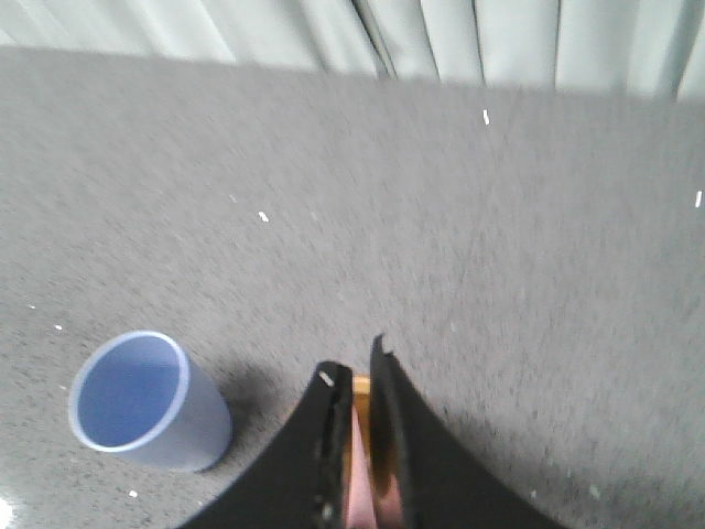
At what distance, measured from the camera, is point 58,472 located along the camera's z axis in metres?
0.436

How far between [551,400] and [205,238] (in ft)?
1.151

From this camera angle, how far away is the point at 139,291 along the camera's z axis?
1.729 ft

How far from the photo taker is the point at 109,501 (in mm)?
414

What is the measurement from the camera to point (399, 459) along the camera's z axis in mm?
77

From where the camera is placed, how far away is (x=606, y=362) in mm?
396

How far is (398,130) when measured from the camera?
57.6cm

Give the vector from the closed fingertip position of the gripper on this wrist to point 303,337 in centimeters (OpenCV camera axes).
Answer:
(-4.2, 4.1, 34.3)

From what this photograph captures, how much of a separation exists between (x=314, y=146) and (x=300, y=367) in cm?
25.6

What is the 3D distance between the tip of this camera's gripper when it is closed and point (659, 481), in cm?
32.1

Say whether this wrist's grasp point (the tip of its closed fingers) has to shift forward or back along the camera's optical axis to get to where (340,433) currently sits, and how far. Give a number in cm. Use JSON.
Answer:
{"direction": "back", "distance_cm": 3.2}

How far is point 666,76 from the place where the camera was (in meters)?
0.508

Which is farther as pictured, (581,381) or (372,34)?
(372,34)

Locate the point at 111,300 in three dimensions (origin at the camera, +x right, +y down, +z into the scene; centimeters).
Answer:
(-22.9, 4.7, 52.8)

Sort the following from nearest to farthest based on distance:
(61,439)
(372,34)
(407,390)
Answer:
1. (407,390)
2. (61,439)
3. (372,34)

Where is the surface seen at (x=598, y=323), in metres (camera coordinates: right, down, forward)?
(0.189, 0.054, 0.413)

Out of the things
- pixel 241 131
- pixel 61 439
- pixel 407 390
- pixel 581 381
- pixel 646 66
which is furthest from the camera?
pixel 241 131

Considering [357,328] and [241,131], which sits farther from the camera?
[241,131]

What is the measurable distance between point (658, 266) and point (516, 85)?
0.792 ft

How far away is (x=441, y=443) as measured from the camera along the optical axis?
0.080 metres

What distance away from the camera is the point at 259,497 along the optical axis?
0.067 meters

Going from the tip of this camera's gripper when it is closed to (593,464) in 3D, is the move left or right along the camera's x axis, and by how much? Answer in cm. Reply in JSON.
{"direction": "right", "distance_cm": 15.7}

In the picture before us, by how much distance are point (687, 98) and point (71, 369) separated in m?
0.620

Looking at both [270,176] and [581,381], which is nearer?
[581,381]

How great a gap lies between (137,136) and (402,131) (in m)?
0.330

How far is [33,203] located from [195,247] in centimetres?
23.8

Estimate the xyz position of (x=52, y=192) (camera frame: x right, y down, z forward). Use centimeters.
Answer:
(-34.7, -7.0, 64.0)
